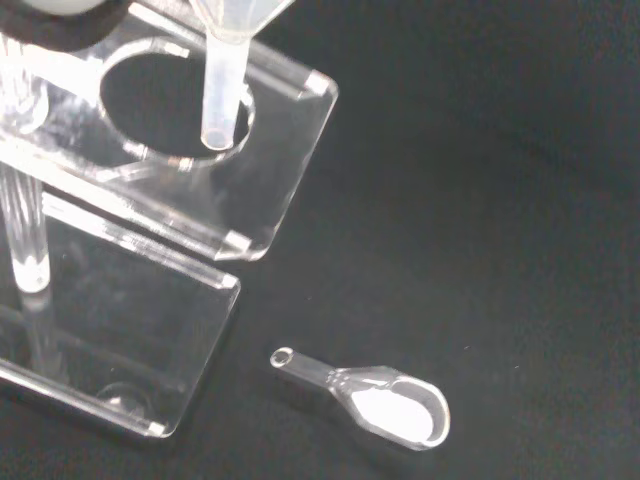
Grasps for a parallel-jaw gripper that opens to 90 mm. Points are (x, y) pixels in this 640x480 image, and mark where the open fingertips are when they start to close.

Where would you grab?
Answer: [[376, 427], [404, 361]]

